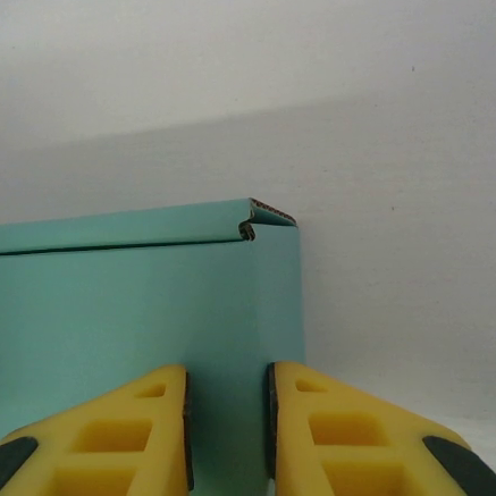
Current distance from fingertips to the box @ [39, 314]?
(1) 0.029 m (2) 0.018 m (3) 0.048 m
Answer:
3
